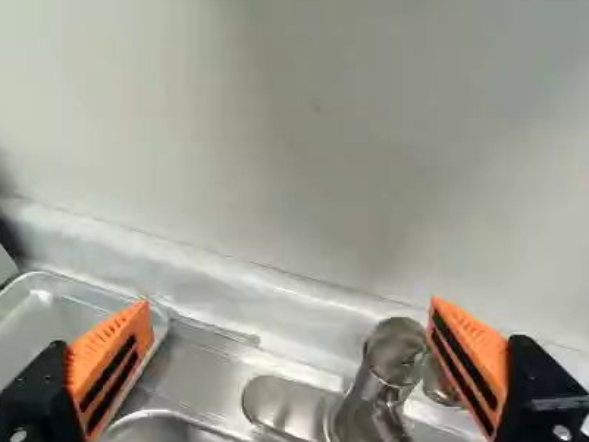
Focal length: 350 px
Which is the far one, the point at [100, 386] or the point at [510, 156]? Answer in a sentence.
The point at [510, 156] is further.
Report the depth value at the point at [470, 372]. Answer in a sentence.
It's about 5.5in away.
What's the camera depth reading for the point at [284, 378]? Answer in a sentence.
It's 16.3in away.
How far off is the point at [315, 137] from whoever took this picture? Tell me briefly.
Around 11.4in.
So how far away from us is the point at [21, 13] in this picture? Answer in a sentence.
I'd say 11.5in.
